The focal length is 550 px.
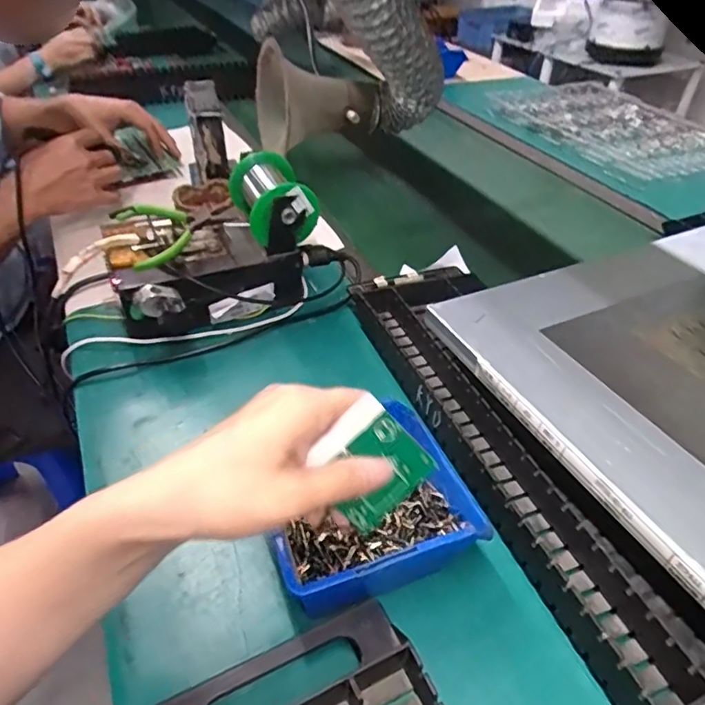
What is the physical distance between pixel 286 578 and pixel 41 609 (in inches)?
4.64

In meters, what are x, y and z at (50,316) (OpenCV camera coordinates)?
(-0.505, -0.061, 0.923)

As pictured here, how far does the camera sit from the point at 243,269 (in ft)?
1.80

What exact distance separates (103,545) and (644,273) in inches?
21.48

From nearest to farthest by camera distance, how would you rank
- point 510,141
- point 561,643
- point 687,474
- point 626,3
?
1. point 561,643
2. point 687,474
3. point 510,141
4. point 626,3

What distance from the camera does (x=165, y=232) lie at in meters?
0.54

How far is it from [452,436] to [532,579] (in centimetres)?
11.5

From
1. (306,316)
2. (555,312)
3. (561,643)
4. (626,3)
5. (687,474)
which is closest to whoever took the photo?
(561,643)

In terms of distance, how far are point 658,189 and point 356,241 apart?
0.50 meters

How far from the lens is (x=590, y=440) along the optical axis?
393 mm

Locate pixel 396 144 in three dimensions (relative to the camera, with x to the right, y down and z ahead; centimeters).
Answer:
(7.4, -34.6, 91.9)

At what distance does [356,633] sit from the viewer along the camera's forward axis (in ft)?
1.05

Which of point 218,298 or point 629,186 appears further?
point 629,186

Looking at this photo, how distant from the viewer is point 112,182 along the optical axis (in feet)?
2.43

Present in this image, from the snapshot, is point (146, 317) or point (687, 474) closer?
point (687, 474)

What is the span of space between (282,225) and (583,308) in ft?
0.96

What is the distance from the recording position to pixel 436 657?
0.33 metres

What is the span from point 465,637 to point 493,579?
42mm

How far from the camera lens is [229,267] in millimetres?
545

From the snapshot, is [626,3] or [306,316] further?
[626,3]

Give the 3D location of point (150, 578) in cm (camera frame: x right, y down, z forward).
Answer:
(-13.2, 14.7, 36.0)

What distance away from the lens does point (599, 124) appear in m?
1.04

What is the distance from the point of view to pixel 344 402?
262 mm
